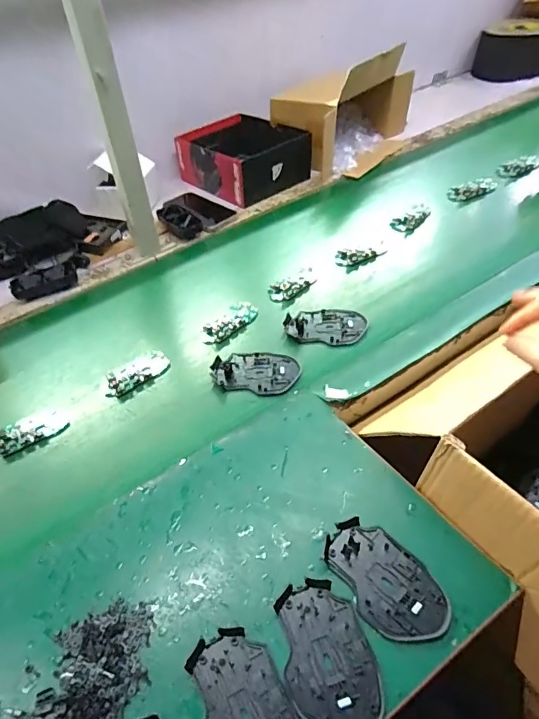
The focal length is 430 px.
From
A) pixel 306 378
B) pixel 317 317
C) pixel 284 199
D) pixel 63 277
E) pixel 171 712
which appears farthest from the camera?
pixel 284 199

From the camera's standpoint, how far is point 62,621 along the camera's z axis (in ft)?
1.15

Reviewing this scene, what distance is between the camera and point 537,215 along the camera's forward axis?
0.87m

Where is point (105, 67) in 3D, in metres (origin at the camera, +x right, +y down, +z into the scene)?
(-0.227, -0.389, 0.609)

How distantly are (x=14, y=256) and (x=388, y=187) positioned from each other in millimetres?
756

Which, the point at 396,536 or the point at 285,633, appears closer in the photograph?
the point at 285,633

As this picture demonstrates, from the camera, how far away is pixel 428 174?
38.82 inches

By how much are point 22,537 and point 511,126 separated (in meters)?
1.32

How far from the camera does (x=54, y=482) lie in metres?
0.46

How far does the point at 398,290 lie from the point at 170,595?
54.8cm

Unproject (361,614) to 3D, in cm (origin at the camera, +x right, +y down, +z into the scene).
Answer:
(8.1, 22.7, 36.2)

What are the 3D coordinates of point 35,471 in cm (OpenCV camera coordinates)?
(-28.2, 13.5, 47.3)

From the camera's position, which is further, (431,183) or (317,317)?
(431,183)

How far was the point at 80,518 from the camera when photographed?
423mm

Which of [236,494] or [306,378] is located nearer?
[236,494]

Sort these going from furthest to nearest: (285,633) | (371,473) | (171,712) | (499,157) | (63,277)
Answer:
(499,157)
(63,277)
(371,473)
(285,633)
(171,712)

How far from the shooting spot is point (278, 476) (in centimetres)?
46.5

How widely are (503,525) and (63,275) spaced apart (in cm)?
72.4

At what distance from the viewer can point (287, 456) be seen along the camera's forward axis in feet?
1.58

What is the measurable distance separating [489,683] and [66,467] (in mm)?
657

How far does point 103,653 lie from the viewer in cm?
33.0

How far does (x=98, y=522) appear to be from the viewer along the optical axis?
421mm

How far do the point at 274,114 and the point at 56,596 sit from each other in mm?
1003
